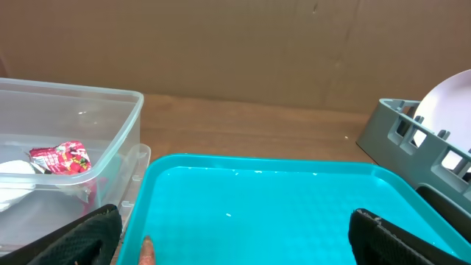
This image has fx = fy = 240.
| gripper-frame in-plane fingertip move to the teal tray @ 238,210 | right by 0.1 inches, down by 6.1 inches |
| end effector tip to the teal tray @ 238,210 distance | 8.8 inches |
